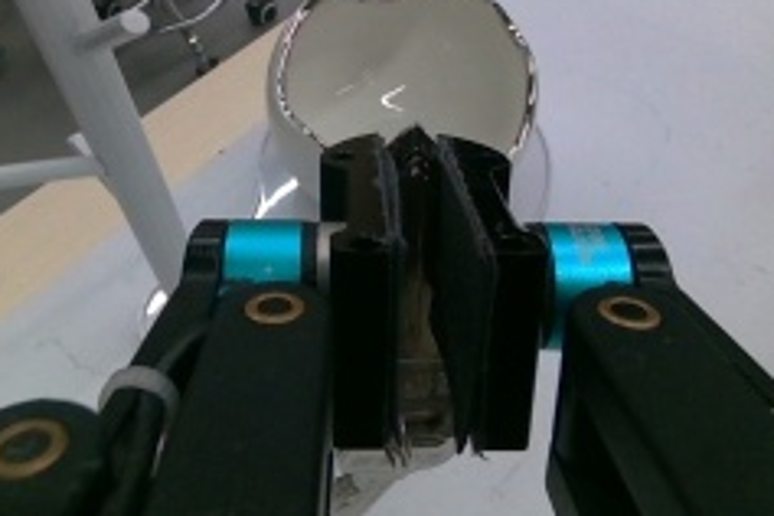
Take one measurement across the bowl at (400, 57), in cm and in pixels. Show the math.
Physical size ≈ 13.0 cm
Edge pixels: (269, 97), (526, 47)
Size in the image = √((526 − 269)² + (97 − 47)²) = 262 px
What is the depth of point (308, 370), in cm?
6.3
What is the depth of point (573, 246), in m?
0.084
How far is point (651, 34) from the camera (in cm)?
48.6
